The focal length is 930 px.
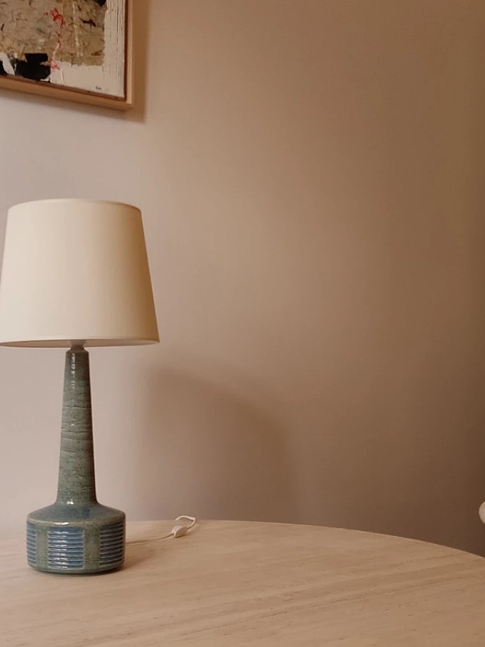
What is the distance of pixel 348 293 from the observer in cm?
258

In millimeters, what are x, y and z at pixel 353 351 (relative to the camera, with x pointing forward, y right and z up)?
(2579, 301, -79)

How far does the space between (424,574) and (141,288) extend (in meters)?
0.63

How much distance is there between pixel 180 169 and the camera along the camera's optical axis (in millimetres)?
2216

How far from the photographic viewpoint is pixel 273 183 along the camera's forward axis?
7.92ft

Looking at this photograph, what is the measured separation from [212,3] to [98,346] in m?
0.92

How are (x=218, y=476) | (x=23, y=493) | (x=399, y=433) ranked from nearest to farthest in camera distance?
(x=23, y=493) < (x=218, y=476) < (x=399, y=433)

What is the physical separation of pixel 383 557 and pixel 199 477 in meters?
0.73

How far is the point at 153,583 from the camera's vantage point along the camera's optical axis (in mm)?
1378

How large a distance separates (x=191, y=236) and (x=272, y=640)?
1.27 meters

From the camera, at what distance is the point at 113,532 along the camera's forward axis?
1.45 m

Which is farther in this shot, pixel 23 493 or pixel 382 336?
pixel 382 336

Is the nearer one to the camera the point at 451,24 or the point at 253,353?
the point at 253,353

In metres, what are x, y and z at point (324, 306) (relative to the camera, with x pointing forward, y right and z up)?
(2.52, 0.22, 0.04)

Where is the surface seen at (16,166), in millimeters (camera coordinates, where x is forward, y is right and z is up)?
(1928, -472, 327)

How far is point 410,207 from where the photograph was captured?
9.04ft

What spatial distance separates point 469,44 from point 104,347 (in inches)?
63.1

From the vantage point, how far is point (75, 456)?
146cm

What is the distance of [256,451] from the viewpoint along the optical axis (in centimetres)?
234

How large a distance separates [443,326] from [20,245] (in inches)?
67.0

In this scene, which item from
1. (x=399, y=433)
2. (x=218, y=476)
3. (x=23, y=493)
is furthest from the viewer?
(x=399, y=433)

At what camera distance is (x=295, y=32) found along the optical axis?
2.47 metres

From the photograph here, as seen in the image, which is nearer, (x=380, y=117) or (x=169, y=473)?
(x=169, y=473)
